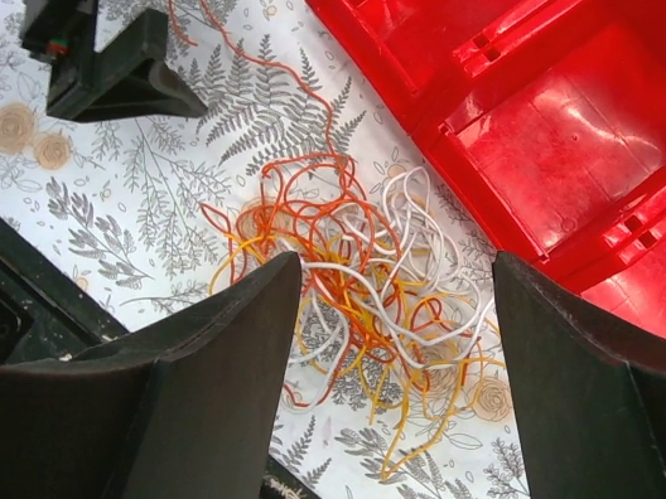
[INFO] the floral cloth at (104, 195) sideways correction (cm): left 21.4
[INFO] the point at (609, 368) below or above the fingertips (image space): below
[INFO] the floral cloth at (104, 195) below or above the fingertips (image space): above
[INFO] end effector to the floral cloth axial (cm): 15.0
